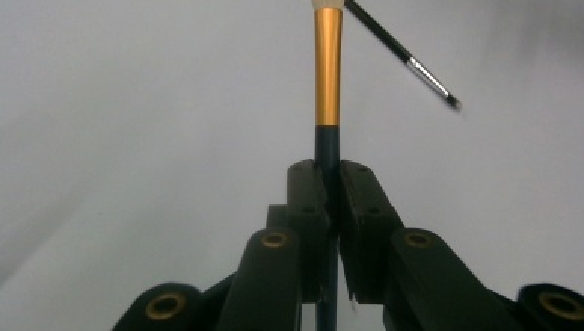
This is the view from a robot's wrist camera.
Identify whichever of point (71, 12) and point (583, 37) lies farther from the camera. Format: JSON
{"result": "point (583, 37)"}
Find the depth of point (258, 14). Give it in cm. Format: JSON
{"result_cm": 25.3}
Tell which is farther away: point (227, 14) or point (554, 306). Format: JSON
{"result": "point (227, 14)"}
